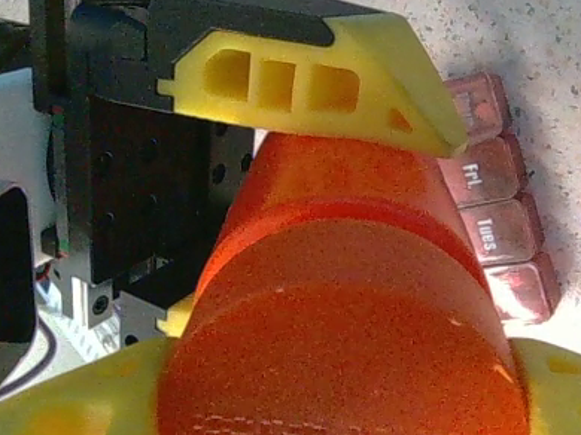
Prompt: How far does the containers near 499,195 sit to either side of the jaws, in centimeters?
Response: 7.0 cm to the right to line up with the containers near 499,195.

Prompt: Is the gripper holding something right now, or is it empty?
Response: The gripper is closed around an object, so it isn't empty.

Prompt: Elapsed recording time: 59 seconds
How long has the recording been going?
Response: 59 seconds

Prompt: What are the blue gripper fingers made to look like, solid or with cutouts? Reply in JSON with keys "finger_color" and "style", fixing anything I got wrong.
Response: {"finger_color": "yellow, not blue", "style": "with cutouts"}

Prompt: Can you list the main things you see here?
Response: Orange-red cup-like object, yellow gripper fingers, black gripper body, pink day-labelled pill compartments, speckled surface

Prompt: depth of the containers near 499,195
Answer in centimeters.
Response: 25.8 cm.

